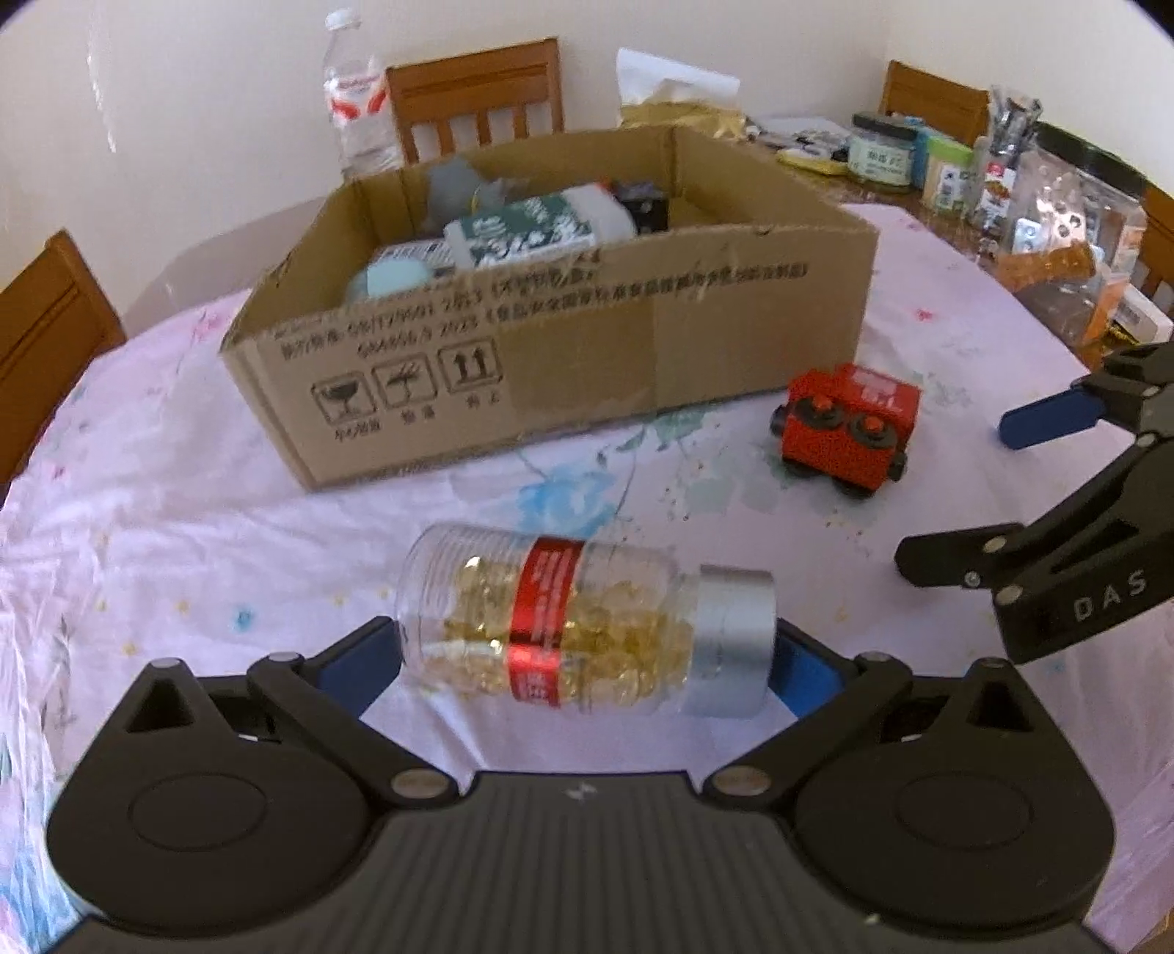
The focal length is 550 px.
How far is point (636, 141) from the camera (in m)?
0.34
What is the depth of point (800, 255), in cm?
17.5
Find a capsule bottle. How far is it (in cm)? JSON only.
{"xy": [580, 624], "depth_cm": 12.0}
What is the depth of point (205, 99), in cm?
78.8
